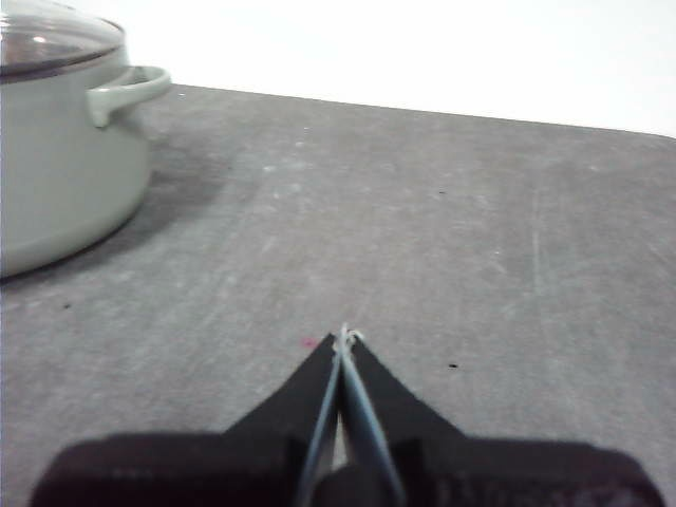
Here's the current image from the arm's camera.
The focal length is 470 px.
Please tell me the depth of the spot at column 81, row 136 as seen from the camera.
30.4 centimetres
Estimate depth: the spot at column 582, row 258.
39.6 centimetres
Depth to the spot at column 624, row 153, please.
61.5 centimetres
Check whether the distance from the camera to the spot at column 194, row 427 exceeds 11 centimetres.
yep
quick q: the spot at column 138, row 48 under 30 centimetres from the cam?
nope
